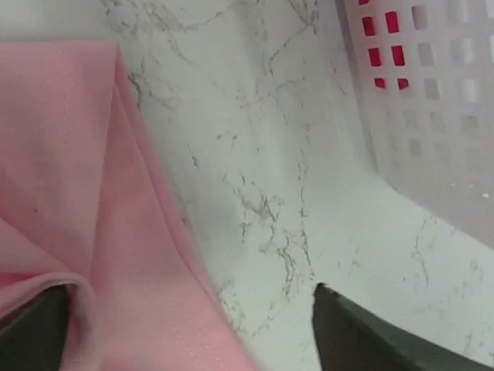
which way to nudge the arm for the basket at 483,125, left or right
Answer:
Right.
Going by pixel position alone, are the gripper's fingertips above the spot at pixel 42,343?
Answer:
Yes.
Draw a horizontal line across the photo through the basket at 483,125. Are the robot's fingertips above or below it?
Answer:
Below.
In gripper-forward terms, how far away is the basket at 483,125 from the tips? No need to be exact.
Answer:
Around 2 cm.
